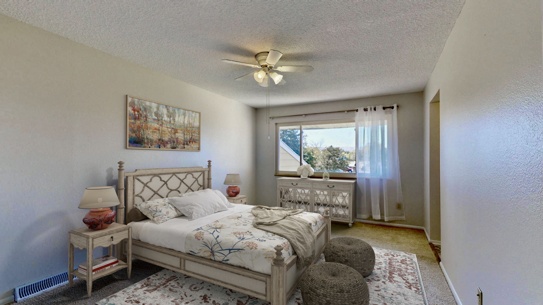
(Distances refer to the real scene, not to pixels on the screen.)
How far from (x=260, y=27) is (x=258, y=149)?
3.99 meters

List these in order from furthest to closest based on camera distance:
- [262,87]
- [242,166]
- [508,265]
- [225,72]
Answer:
1. [242,166]
2. [262,87]
3. [225,72]
4. [508,265]

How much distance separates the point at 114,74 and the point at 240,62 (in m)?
1.69

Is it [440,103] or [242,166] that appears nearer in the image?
[440,103]

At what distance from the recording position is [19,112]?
2.26 metres

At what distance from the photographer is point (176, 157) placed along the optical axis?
387cm

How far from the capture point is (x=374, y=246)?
3678 millimetres

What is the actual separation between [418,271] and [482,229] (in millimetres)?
1590

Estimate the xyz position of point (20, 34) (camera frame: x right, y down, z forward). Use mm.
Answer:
(-2373, -1116, 2258)

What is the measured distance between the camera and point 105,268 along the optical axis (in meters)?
2.46

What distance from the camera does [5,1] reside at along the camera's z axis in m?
1.95

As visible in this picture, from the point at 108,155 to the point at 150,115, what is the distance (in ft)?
2.62

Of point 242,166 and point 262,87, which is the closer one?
point 262,87

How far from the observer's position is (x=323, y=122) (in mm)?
5512

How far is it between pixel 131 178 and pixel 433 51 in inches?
158

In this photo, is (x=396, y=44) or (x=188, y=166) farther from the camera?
(x=188, y=166)

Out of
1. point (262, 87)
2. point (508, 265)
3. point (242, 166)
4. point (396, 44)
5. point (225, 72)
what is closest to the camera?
point (508, 265)

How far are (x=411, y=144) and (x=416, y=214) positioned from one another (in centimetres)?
135

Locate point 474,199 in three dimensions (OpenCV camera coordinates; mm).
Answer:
(1480, 341, 1739)

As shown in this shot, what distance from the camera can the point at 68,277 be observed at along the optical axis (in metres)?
2.49

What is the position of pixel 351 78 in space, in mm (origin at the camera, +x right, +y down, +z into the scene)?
(1270, -1174, 3764)

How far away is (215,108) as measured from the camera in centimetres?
470

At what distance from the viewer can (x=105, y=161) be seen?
292cm
